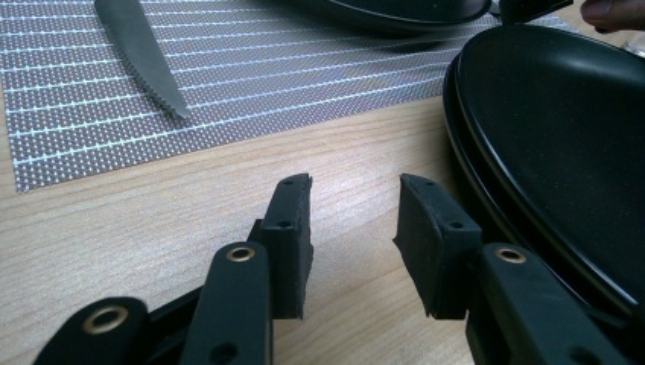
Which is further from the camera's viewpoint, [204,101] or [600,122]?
[600,122]

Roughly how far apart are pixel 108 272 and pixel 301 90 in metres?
0.116

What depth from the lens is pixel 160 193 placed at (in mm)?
117

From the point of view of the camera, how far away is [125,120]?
13.1 centimetres

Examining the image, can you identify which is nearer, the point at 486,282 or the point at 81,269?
the point at 486,282

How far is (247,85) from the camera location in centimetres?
16.1

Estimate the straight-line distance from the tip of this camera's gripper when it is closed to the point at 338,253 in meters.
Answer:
0.020

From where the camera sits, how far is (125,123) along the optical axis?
0.428ft

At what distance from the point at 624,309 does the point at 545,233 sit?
31 millimetres

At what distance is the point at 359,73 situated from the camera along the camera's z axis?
191 mm

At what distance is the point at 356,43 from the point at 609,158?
6.03 inches

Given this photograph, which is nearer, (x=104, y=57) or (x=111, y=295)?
(x=111, y=295)

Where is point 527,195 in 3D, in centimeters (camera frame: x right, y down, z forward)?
(6.7, 0.4, 10.9)

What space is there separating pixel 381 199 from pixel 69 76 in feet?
0.464

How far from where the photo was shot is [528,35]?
0.197 meters

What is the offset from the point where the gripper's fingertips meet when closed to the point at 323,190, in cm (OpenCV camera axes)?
(-1.0, -0.4, 2.2)

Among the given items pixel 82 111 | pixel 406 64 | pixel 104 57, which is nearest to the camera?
pixel 82 111

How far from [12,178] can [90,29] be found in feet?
0.293

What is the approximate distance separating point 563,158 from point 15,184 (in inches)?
8.75

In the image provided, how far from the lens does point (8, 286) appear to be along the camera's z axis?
0.090m

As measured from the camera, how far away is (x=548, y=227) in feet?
0.339

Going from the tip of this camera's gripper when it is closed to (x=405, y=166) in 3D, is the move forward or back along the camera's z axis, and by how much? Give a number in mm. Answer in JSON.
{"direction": "forward", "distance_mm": 42}

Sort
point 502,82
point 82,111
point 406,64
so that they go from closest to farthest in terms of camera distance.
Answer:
point 82,111
point 502,82
point 406,64

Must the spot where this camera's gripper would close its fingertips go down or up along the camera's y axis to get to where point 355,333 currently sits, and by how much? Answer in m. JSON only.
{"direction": "down", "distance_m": 0.040}

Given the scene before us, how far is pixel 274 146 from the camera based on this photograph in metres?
0.143

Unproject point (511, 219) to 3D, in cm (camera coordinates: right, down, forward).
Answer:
(6.5, 1.3, 11.4)

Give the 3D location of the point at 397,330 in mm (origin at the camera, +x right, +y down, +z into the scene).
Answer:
(25, 49, 109)
